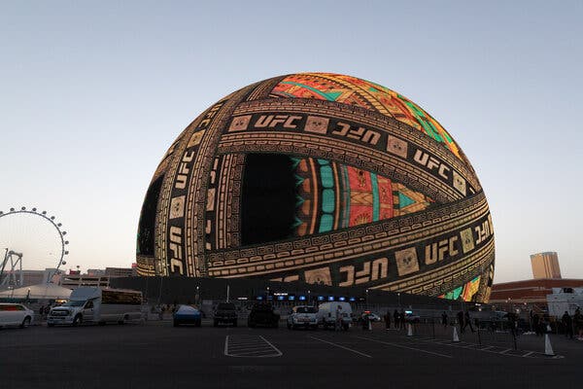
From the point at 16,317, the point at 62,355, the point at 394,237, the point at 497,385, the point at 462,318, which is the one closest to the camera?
the point at 497,385

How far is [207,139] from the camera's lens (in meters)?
44.4

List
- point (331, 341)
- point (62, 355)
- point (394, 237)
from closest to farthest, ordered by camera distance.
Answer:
point (62, 355)
point (331, 341)
point (394, 237)

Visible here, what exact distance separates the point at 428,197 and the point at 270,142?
47.4 feet

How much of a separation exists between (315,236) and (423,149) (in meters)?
13.0

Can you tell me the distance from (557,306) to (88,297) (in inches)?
1548

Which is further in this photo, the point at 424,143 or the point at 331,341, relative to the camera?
the point at 424,143

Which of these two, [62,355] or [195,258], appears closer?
[62,355]

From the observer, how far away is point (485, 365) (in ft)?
38.1

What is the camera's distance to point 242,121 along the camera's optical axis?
43.8 metres

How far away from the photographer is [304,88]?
147 ft

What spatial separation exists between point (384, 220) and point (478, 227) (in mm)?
11354

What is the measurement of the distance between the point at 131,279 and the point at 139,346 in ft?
121

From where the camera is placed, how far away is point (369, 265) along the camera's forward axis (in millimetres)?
38250

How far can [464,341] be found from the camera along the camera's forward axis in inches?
832

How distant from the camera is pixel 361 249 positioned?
126 ft

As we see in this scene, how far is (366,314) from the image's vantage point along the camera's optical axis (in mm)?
30641

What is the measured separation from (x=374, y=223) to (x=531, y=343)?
1867cm

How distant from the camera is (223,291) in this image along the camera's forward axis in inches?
1582

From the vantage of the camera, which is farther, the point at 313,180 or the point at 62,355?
the point at 313,180

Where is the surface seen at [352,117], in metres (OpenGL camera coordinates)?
(5.42, 6.89, -42.12)

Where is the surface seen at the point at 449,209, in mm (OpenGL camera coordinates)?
(13915, -1327, -41625)

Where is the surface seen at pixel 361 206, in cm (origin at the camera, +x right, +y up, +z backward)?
(579, -100, -3881)
